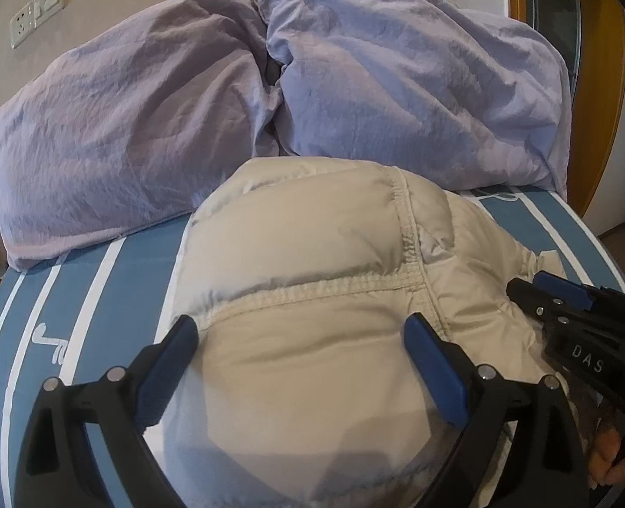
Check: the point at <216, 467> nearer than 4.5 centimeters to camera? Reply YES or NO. NO
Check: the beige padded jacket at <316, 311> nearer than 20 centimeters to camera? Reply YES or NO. YES
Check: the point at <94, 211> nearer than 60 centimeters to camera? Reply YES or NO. YES
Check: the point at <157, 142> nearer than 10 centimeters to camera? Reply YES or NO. NO
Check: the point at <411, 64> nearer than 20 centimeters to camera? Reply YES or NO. NO
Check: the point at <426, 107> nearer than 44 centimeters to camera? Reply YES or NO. YES
